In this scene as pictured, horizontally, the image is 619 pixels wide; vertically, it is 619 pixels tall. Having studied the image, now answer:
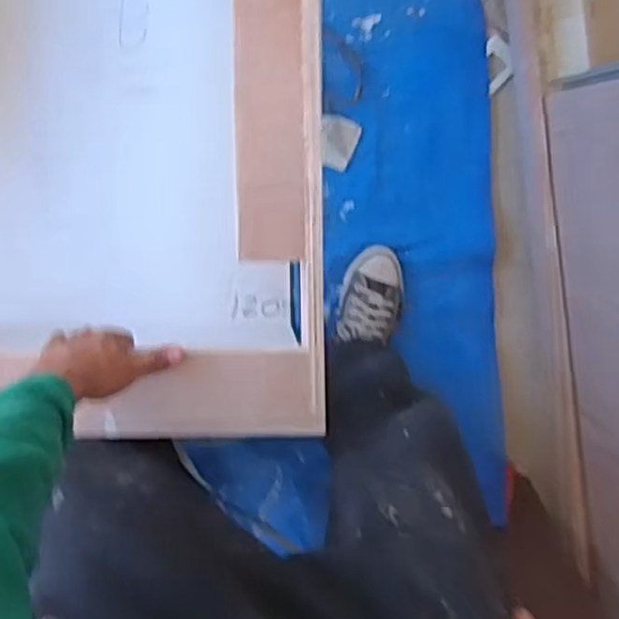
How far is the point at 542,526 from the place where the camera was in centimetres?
135.6

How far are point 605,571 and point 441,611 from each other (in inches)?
29.53

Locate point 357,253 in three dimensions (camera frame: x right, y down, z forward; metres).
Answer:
(0.081, -0.106, 1.288)

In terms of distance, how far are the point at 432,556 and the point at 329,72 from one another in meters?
0.818

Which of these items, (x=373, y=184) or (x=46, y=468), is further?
(x=373, y=184)

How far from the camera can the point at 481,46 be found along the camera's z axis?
1220 millimetres

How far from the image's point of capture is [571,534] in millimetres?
1326

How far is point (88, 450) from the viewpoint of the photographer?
771mm

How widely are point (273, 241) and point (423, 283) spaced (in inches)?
23.67

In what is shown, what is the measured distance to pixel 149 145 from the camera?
1.208 meters

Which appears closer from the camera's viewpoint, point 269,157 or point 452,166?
point 269,157

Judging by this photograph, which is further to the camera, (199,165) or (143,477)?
(199,165)

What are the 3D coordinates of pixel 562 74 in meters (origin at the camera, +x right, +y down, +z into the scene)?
(0.405, -0.388, 1.182)

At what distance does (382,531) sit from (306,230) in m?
0.301

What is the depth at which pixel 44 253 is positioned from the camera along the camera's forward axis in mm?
1223

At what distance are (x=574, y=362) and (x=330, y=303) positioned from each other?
0.397 m

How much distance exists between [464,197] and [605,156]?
0.313m

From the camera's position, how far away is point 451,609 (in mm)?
638

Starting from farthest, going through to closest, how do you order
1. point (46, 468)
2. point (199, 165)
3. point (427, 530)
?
1. point (199, 165)
2. point (427, 530)
3. point (46, 468)

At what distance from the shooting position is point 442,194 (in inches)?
50.39

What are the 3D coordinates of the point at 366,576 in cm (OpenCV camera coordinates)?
(4.2, 21.9, 65.0)

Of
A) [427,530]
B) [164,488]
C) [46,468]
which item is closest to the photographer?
[46,468]

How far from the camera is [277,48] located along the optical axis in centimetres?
71.8
